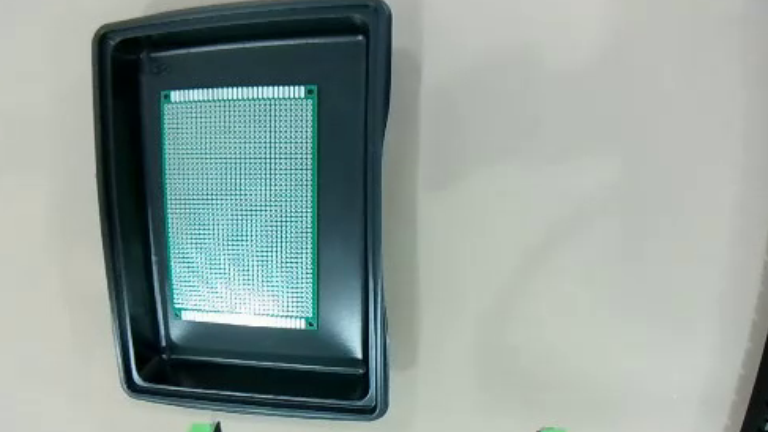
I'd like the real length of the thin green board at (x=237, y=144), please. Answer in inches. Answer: 4.7 inches, roughly.
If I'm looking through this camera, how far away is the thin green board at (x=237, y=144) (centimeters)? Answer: Somewhere near 26.2 centimeters.
